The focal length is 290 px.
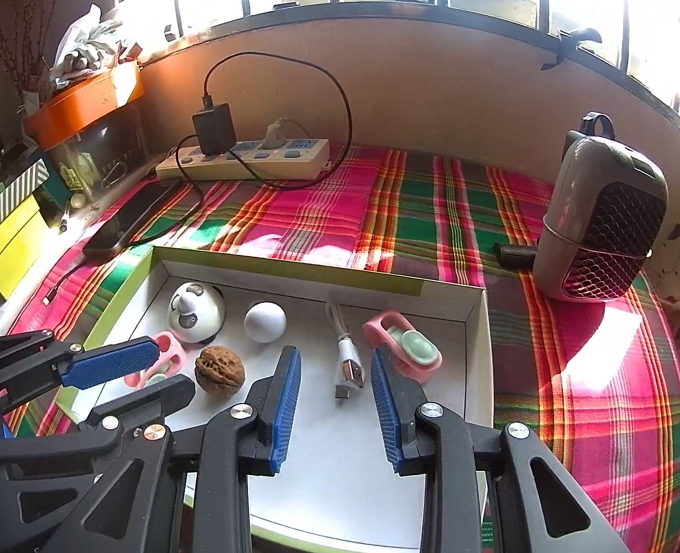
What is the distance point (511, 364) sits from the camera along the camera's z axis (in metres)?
0.16

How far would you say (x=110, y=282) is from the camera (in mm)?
224

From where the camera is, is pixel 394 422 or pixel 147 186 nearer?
pixel 394 422

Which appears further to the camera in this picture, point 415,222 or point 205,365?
point 415,222

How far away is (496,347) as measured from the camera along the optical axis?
17.0cm

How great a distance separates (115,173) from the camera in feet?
1.30

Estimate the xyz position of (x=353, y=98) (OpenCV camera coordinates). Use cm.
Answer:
(2.0, -24.9, 35.3)

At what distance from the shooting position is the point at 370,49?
295 mm

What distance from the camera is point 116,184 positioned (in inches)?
15.73

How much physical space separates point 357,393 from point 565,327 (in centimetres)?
17.0

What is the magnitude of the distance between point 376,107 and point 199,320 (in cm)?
35.0

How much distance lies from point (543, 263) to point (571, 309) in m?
0.06

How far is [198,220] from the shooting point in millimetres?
282

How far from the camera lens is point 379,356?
4.36 inches

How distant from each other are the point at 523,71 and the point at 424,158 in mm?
196

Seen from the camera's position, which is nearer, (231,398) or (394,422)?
(394,422)

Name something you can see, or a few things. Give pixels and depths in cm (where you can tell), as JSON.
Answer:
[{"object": "grey speaker", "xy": [605, 219]}, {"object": "short white USB cable", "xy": [347, 361]}, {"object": "beige power strip", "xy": [247, 156], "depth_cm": 33.4}]

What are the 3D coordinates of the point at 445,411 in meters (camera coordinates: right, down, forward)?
(0.032, 0.040, 0.077)
